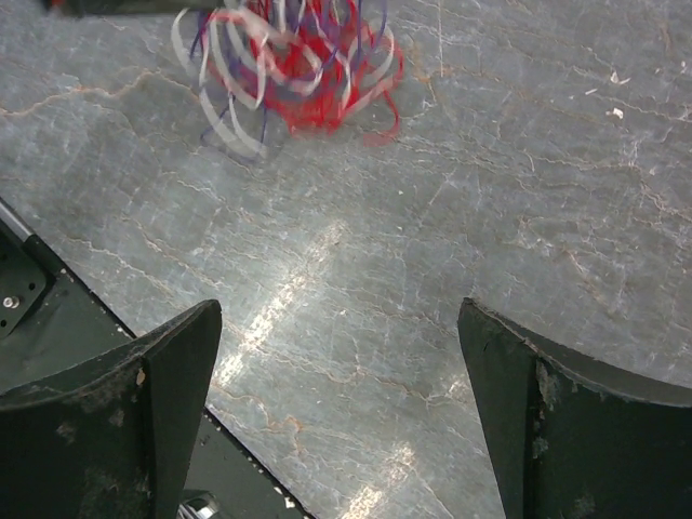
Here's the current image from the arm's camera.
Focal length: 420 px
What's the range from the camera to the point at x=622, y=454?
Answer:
6.4 cm.
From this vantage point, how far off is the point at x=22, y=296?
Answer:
35.0 cm.
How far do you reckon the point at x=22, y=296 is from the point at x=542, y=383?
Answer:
40.7 cm.
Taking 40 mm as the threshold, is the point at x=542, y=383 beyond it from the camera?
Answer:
Yes.
